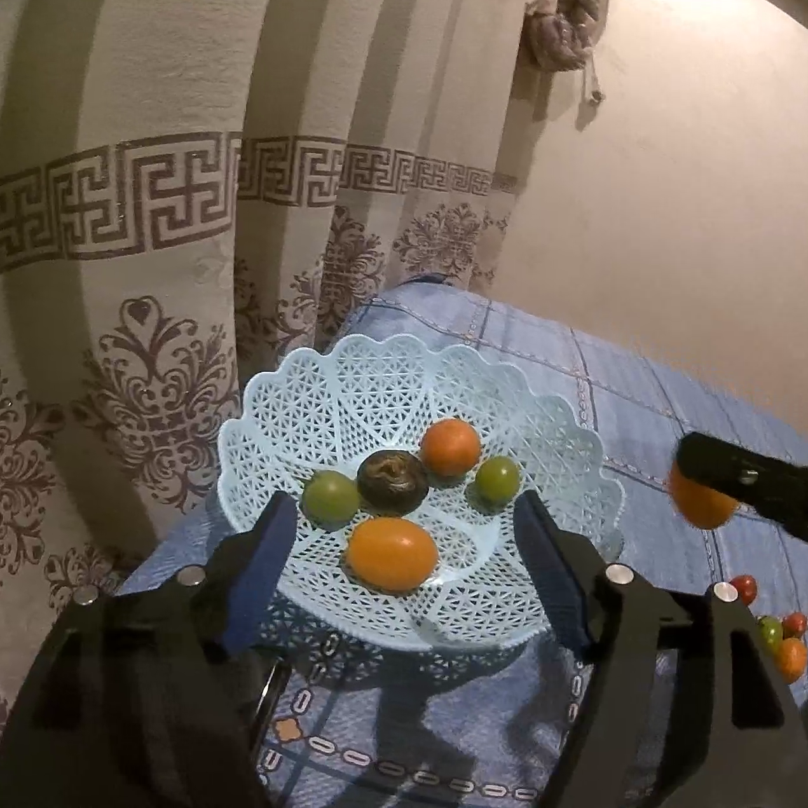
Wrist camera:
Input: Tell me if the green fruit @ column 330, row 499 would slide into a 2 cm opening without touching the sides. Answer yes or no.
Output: no
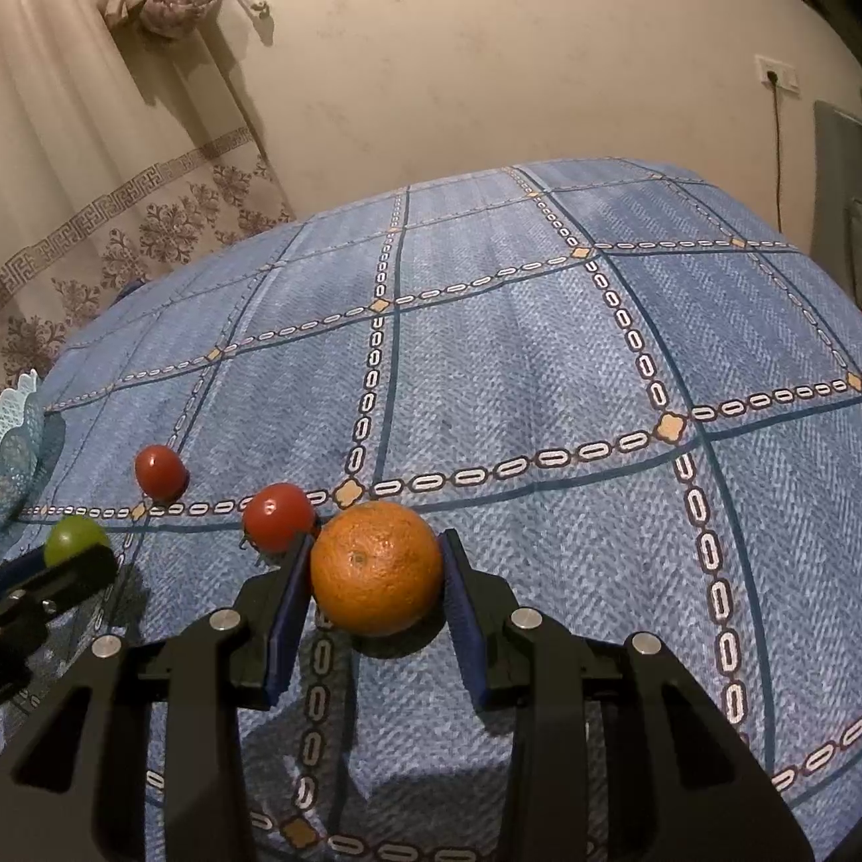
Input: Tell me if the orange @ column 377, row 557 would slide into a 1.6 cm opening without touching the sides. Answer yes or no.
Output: no
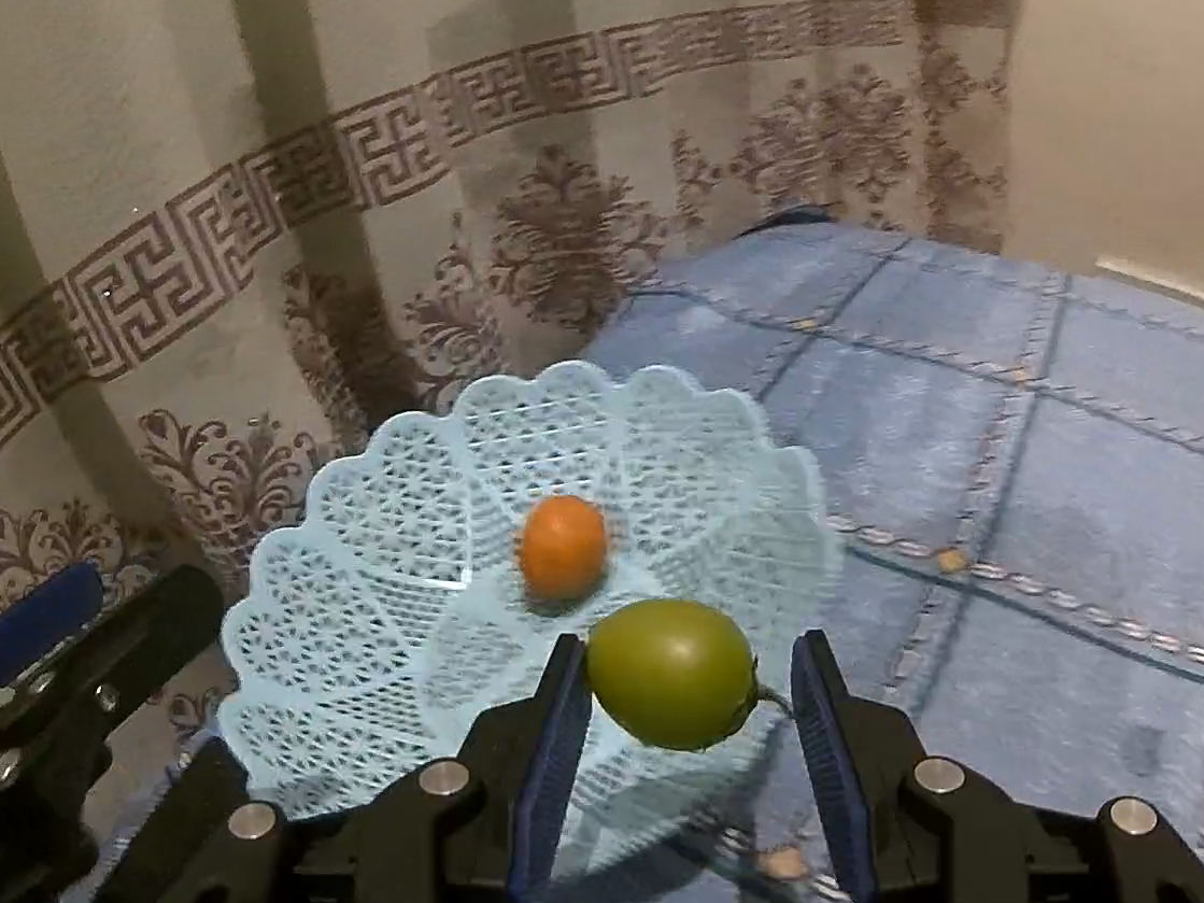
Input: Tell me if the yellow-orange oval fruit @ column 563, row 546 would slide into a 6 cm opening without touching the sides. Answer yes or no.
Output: yes
